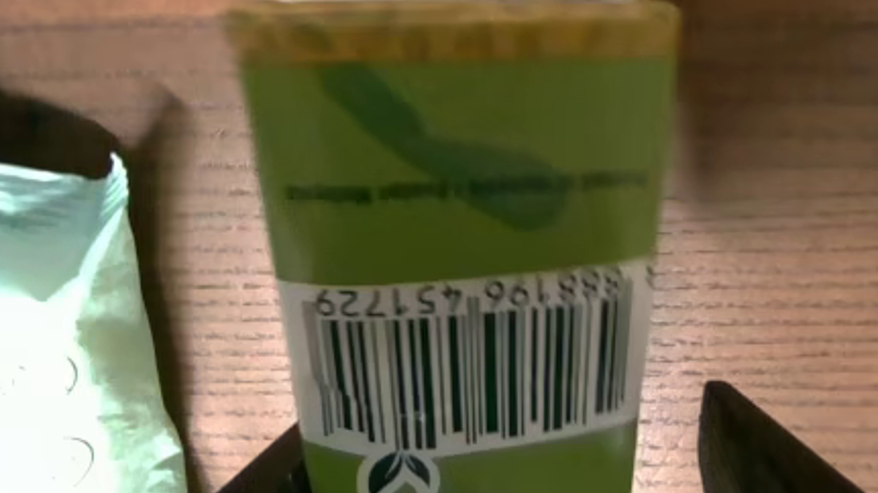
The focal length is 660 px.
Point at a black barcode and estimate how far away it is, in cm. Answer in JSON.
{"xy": [475, 377], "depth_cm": 6.3}
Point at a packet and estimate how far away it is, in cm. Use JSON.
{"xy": [463, 94], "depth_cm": 5.6}
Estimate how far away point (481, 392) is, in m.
0.064
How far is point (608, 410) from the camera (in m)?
0.070
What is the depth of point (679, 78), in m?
0.111
